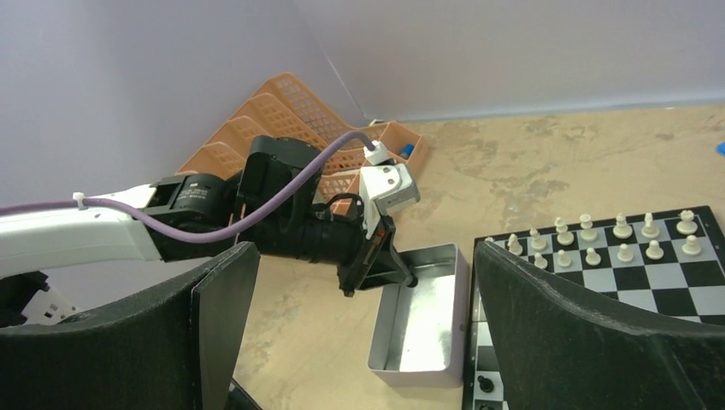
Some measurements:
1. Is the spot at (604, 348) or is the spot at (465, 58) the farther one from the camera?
The spot at (465, 58)
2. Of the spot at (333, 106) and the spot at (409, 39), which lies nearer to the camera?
The spot at (409, 39)
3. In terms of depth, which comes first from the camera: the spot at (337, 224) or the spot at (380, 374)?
The spot at (337, 224)
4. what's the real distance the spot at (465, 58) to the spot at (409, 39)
130mm
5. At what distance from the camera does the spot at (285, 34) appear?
901mm
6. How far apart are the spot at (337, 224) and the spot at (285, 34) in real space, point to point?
704mm
